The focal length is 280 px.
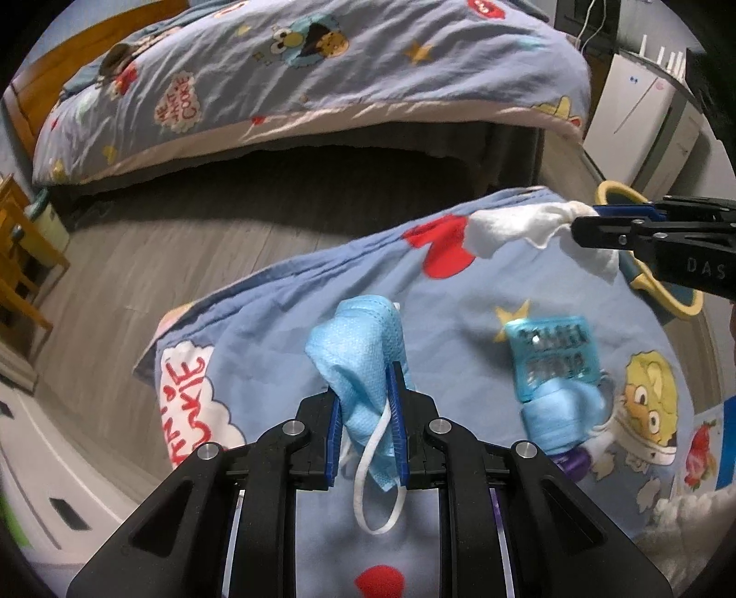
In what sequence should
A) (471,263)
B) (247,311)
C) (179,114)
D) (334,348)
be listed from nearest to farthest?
(334,348) < (247,311) < (471,263) < (179,114)

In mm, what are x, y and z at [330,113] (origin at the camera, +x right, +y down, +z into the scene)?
(-65, -327, 405)

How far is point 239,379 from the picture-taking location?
190 mm

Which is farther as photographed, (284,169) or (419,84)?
(284,169)

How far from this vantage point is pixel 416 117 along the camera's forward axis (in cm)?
37.4

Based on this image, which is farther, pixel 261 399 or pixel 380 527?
pixel 261 399

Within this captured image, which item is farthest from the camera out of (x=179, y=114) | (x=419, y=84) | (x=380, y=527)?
(x=179, y=114)

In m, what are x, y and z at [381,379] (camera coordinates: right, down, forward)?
(0.005, 0.029, 0.105)

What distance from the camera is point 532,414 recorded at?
0.557 feet

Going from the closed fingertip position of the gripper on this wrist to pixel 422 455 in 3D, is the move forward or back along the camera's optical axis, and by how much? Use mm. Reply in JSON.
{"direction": "back", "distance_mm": 64}

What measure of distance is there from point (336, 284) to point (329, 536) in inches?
7.57

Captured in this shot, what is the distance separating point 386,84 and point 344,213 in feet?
1.027

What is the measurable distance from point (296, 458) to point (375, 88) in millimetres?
499

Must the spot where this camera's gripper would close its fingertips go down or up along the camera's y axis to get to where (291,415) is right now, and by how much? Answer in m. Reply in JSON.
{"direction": "down", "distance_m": 0.043}

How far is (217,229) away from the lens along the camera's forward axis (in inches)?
24.02

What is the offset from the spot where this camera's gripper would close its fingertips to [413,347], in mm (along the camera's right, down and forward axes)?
(35, -2, 84)

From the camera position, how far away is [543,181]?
726 millimetres

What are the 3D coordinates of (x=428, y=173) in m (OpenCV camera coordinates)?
(0.163, -0.354, 0.699)

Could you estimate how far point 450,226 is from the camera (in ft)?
0.853

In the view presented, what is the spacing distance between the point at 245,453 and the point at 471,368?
17.9cm

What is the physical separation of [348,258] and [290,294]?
0.059m

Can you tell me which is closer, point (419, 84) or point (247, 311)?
point (247, 311)

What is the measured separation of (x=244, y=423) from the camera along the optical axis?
17.7cm

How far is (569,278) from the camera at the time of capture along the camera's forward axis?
0.244 metres

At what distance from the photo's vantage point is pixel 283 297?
22.0cm

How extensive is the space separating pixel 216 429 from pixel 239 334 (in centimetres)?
7.6

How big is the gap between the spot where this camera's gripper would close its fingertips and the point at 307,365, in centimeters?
8.4
